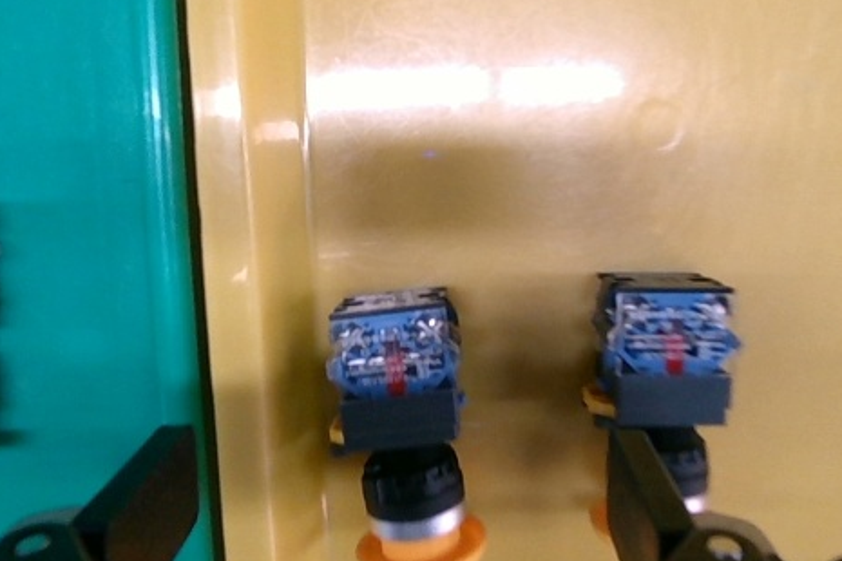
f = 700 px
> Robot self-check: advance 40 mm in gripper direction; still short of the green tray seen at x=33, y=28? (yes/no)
yes
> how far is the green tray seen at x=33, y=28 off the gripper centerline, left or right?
left 116 mm
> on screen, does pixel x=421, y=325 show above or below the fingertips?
above
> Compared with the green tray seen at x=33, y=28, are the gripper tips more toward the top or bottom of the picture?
bottom
